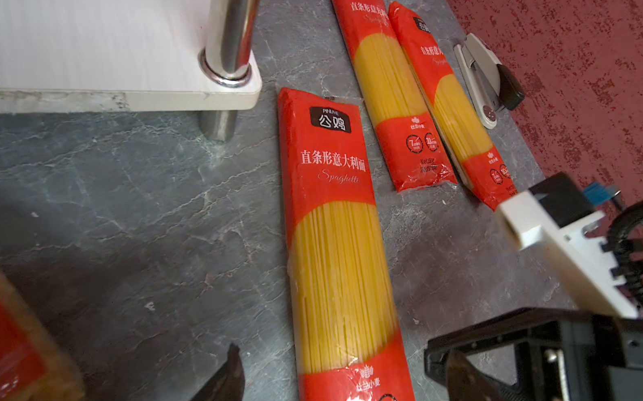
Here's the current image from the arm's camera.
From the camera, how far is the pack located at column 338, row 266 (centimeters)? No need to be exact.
20 cm

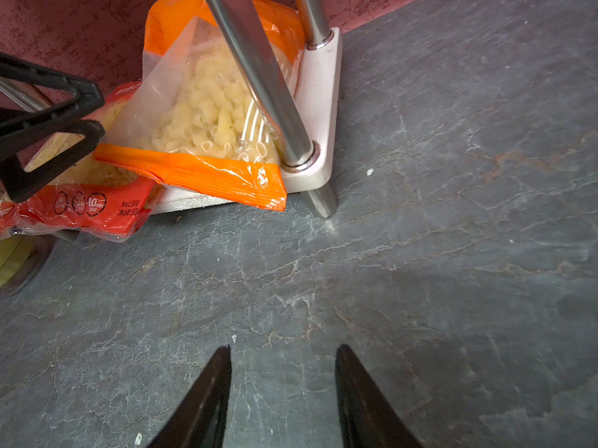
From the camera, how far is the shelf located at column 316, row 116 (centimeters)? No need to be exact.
20 cm

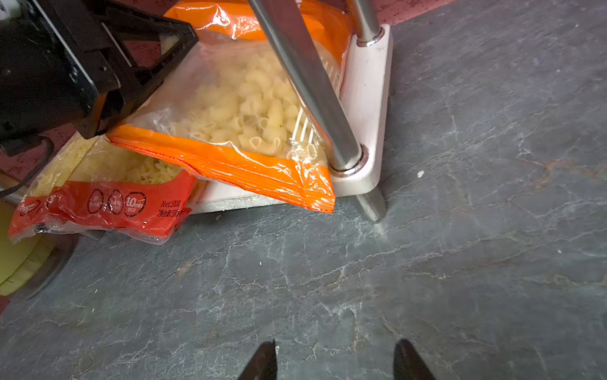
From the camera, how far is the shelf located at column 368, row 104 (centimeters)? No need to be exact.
23 cm

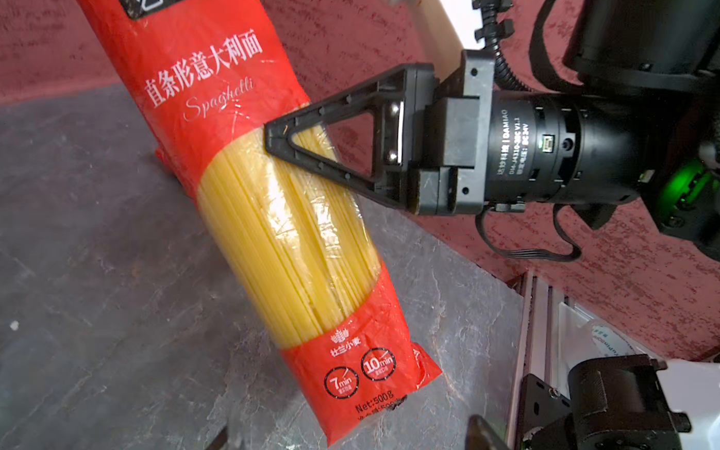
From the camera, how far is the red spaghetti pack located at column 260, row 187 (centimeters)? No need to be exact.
19 cm

